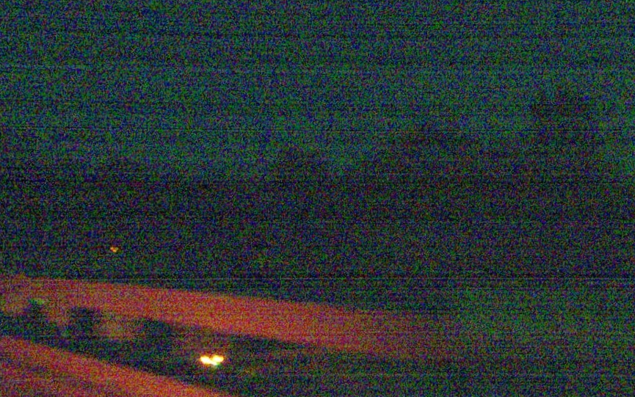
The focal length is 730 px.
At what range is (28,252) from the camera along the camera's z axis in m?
78.2

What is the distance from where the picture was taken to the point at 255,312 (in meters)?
67.7

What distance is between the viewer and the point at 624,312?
721 cm

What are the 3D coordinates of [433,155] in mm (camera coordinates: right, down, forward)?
(9012, -3226, 55997)

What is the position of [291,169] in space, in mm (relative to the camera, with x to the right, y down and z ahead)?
(-2224, -2679, 72158)

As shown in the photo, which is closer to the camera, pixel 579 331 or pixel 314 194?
pixel 579 331

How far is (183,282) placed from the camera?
62777mm

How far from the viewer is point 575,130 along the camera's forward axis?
60.3 metres

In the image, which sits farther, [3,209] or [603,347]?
[3,209]

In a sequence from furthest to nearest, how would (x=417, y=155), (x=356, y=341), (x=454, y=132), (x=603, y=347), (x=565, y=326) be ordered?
(x=454, y=132), (x=417, y=155), (x=356, y=341), (x=565, y=326), (x=603, y=347)

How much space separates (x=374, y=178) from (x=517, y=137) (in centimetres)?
1698

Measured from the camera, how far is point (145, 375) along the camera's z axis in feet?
164

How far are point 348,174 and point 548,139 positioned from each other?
17.9 metres

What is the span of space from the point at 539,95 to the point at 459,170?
11.2 m

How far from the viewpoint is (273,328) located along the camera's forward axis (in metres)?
59.7

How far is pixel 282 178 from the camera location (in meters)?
71.7

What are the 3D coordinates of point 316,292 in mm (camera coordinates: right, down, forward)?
(4, 8799, 70887)

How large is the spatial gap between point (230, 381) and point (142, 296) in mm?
25859

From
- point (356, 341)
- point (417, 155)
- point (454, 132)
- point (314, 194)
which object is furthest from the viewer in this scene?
point (314, 194)

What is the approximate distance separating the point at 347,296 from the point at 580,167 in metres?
24.6

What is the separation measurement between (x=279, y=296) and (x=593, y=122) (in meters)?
33.1

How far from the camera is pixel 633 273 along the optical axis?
7.98 metres

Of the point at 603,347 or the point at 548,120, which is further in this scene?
the point at 548,120
